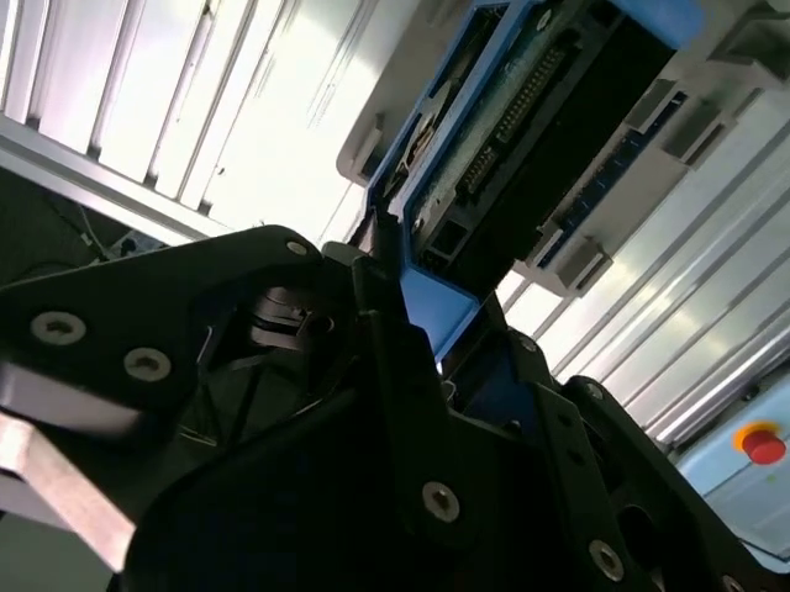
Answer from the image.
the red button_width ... 2.9 cm
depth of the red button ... 40.8 cm
